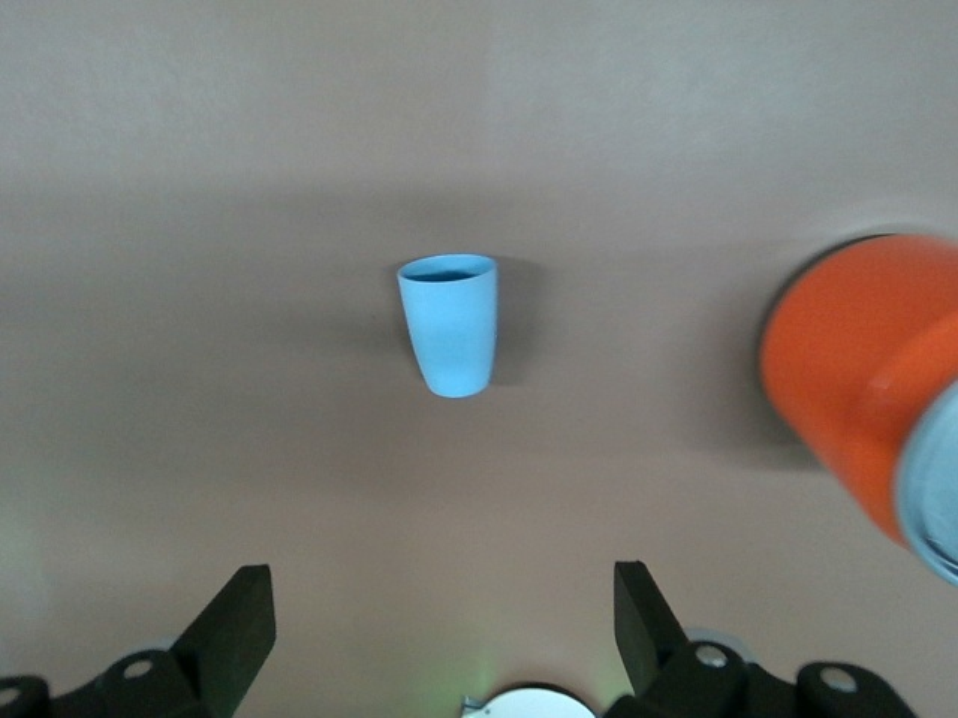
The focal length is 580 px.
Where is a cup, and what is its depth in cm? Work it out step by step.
Position in the image: (451, 322)
Edge pixels: (447, 255), (447, 397)
Size in pixels = 397 − 255 = 142 px
True size ≈ 11.8 cm
Depth = focal length × true size ÷ size in pixels = 580 × 11.8 ÷ 142 = 48.2 cm
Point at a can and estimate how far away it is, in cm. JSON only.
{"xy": [844, 374], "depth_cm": 35.5}
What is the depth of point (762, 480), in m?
0.53
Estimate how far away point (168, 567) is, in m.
0.67
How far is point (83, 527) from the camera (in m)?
0.66
